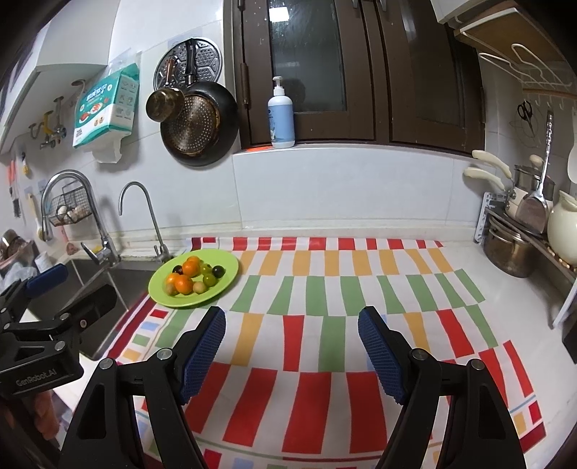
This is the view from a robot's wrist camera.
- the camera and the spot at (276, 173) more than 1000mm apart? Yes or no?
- no
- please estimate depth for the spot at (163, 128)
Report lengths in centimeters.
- approximately 44.5cm
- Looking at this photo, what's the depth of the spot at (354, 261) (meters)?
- approximately 0.505m
